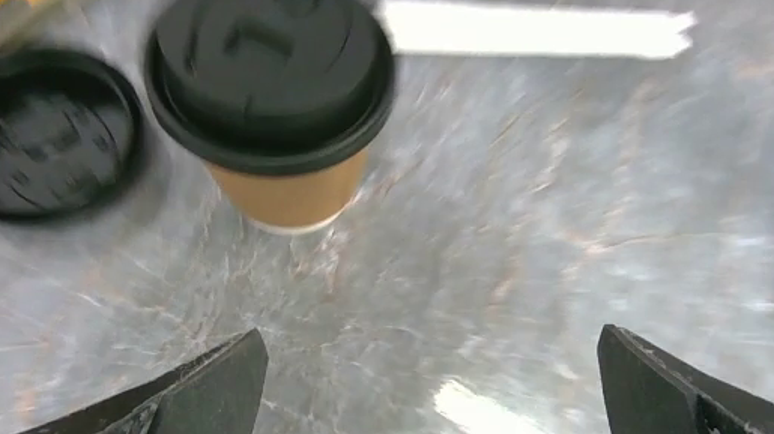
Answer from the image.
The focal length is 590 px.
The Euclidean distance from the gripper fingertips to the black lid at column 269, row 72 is 108 millimeters.
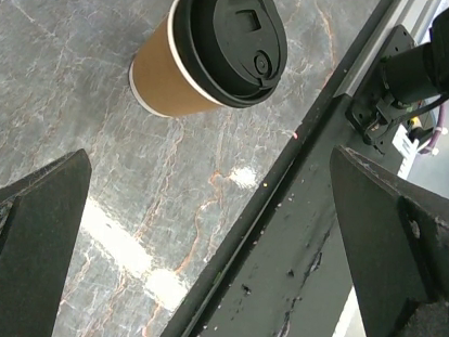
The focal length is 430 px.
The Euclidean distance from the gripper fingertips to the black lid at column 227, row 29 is 125 millimeters.
